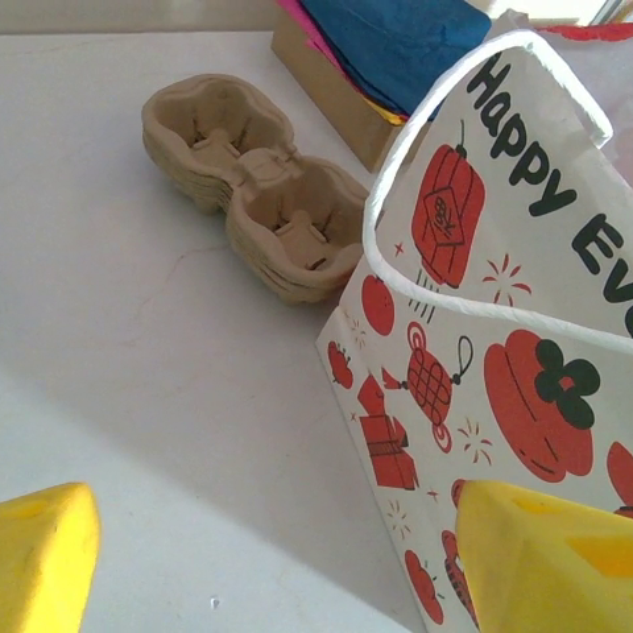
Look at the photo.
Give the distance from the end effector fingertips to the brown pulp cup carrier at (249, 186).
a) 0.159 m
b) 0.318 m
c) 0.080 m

b

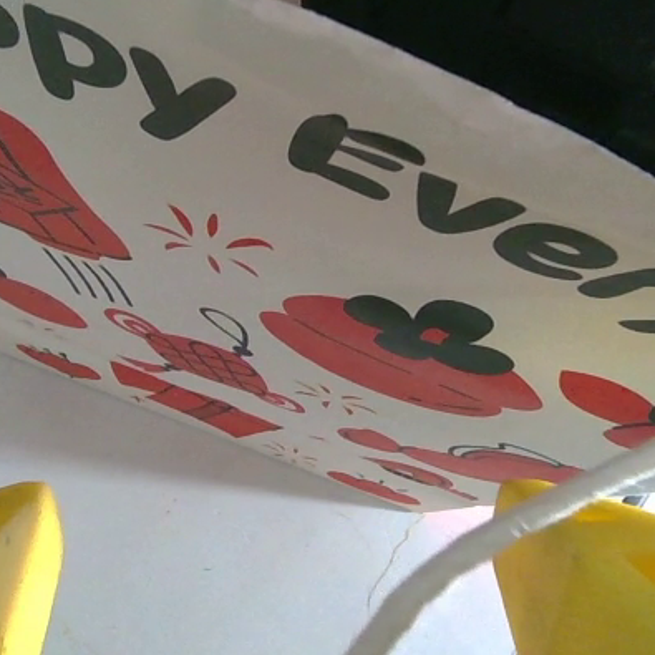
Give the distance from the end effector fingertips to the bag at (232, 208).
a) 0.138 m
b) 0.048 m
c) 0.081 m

b

